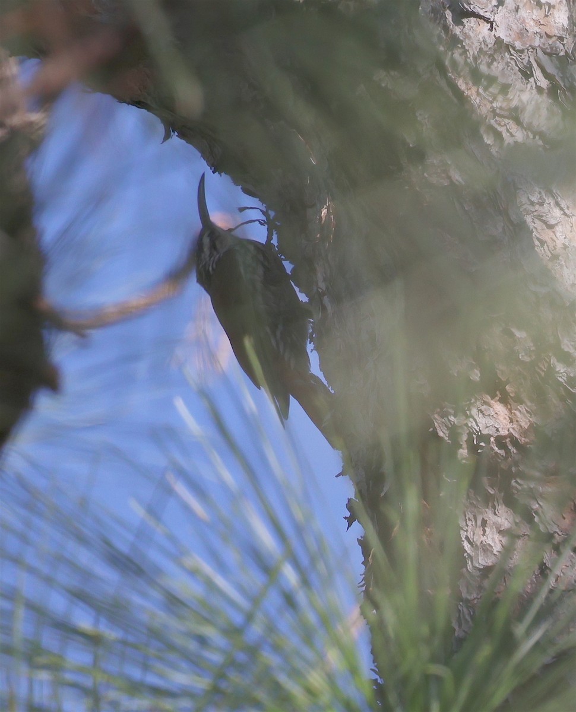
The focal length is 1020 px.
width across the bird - 5.3 centimetres.
